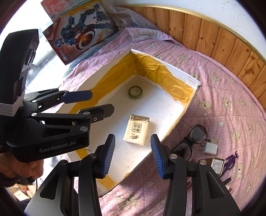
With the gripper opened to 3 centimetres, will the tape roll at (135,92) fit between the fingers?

no

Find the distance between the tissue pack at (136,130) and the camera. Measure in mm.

260 millimetres

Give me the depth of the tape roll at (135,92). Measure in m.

0.34 metres

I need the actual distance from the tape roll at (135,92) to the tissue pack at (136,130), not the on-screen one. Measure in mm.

136 millimetres

